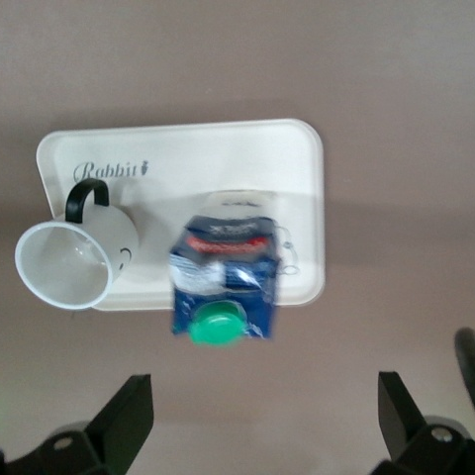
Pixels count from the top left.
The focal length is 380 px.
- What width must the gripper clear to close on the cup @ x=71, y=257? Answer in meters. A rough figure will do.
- Around 0.08 m, I'd say.
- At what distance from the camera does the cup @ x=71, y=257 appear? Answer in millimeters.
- It's roughly 438 mm from the lens.
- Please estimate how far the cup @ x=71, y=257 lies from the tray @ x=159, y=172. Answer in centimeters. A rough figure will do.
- approx 14 cm
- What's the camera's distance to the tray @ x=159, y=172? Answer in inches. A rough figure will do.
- It's 17 in away.
